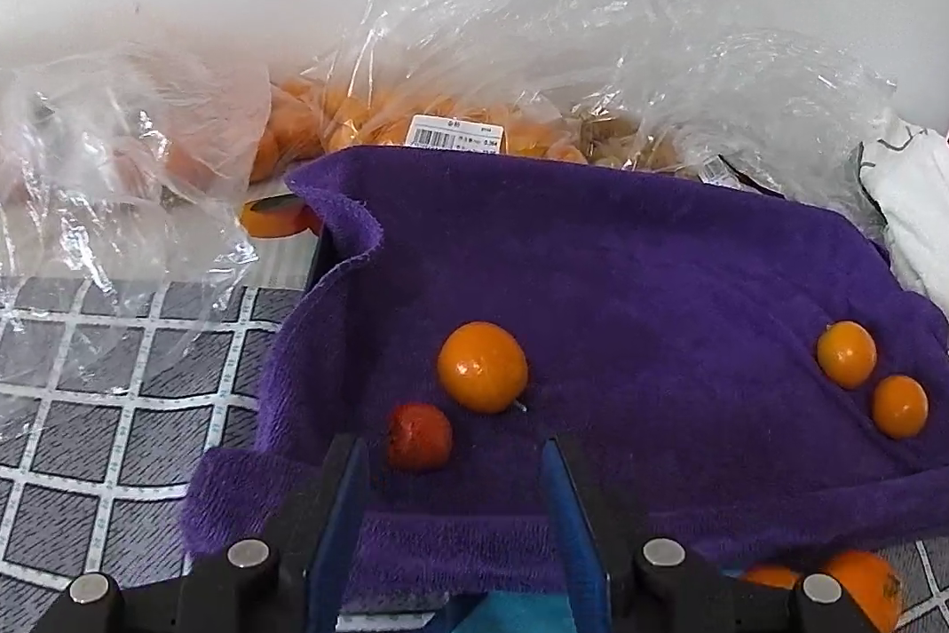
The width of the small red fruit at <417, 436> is 2.1 centimetres.
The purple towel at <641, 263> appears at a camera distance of 28.2 centimetres.
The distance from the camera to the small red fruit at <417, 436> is 17.0 centimetres.
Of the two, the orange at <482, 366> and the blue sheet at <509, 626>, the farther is the orange.
